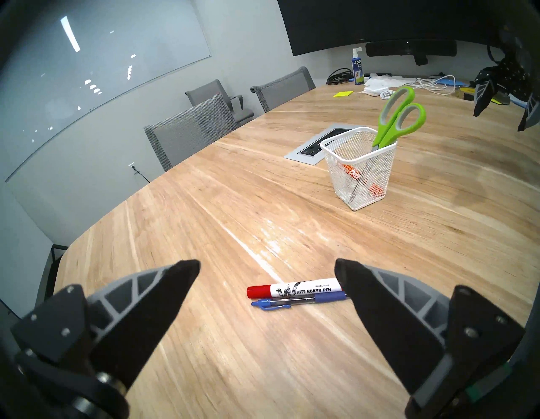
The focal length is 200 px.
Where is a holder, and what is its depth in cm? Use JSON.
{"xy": [359, 172], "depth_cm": 30.1}
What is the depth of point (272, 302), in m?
0.27
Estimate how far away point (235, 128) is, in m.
1.10
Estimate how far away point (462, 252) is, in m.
0.24
